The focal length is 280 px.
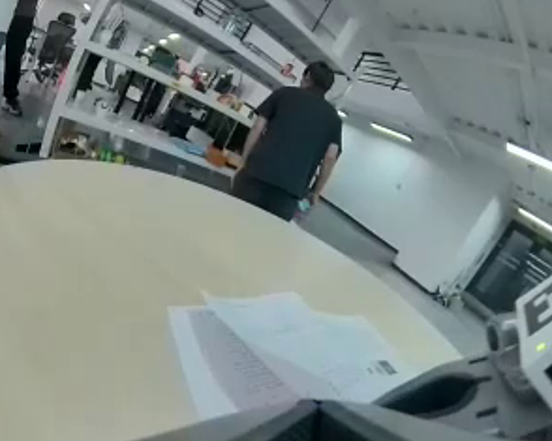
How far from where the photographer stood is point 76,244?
307 millimetres

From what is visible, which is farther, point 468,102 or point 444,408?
point 468,102

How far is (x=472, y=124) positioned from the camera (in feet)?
12.075

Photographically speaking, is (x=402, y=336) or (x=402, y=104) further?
(x=402, y=104)

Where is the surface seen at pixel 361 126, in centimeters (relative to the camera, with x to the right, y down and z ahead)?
(175.1, -202.5, 576.2)

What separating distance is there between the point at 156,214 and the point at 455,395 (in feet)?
1.627

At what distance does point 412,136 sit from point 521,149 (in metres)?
2.623

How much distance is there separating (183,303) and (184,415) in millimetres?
142

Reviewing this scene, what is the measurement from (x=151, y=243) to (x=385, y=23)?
3.456 m

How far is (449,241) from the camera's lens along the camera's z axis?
430.3 cm

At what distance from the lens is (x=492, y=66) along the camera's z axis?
7.455ft

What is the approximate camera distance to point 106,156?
1820 mm

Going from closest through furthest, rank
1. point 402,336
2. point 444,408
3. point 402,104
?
point 444,408 < point 402,336 < point 402,104

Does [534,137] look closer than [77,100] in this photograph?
No

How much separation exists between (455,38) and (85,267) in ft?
10.680

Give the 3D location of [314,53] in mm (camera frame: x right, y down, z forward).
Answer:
(296, -1465, 2328)

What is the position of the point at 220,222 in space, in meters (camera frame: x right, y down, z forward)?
(-0.119, 0.003, 0.612)

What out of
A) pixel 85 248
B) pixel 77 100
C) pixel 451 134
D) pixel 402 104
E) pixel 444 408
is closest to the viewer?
pixel 444 408

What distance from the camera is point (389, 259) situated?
5.003m

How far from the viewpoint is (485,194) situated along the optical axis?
3.977 meters

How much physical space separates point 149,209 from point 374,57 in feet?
21.296

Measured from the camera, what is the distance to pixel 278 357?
0.963ft

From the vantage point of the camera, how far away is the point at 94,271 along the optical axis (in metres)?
0.286
